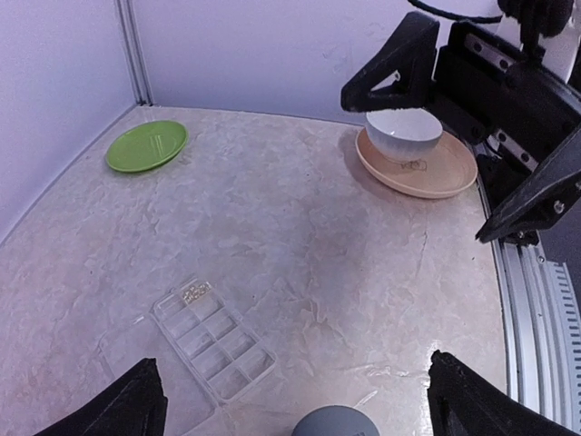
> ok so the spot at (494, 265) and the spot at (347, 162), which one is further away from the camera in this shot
The spot at (347, 162)
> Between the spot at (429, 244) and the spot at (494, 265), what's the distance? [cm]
About 9.2 cm
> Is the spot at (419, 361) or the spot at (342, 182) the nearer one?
The spot at (419, 361)
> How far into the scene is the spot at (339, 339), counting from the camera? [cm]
About 29.3 cm
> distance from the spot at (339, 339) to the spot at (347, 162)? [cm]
About 28.2 cm
